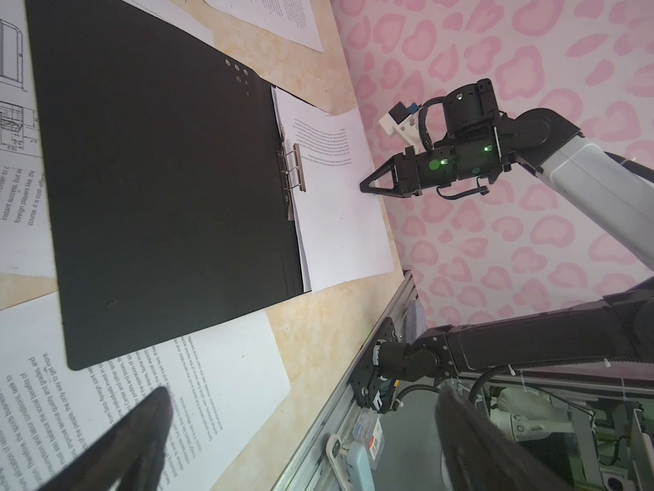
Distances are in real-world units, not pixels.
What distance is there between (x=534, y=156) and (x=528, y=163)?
0.01 metres

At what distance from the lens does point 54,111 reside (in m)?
0.20

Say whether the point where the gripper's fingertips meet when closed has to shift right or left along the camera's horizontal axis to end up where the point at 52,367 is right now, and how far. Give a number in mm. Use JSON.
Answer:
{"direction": "left", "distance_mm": 183}

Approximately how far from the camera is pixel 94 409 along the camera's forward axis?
0.19 m

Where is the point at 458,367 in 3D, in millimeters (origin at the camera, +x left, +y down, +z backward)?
(-198, 174, -441)

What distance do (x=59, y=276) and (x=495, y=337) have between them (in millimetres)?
500

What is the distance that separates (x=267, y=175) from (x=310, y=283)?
161 millimetres

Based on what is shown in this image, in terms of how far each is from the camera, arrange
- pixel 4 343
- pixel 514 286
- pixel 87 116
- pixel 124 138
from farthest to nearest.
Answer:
pixel 514 286 > pixel 124 138 > pixel 87 116 > pixel 4 343

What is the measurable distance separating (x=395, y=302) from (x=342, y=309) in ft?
0.76

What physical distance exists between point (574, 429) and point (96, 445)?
92.6cm

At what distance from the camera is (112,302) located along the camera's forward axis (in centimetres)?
20.8

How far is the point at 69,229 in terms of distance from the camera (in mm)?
192

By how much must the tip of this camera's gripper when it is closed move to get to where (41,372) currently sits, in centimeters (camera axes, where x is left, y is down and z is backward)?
(18.6, 3.1, -7.6)

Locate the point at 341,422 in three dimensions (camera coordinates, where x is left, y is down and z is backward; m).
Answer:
(-0.020, 0.258, -0.432)

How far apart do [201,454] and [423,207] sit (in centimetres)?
67.3

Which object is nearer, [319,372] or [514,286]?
[319,372]

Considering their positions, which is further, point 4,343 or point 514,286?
point 514,286

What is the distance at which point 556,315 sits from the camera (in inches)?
14.84

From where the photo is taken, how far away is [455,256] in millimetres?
743

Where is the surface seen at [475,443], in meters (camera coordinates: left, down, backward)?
(-0.039, 0.049, -0.077)

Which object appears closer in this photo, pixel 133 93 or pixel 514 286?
pixel 133 93

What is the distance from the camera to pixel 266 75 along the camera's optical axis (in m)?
0.42

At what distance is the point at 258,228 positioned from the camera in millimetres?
349

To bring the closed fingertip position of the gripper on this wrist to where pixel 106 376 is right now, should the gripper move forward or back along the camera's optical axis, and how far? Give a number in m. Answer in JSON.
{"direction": "forward", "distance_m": 0.106}

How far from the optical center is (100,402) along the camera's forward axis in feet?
0.64

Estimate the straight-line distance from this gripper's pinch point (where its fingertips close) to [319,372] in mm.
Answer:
339

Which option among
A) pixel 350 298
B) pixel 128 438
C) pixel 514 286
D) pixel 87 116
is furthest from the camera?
pixel 514 286
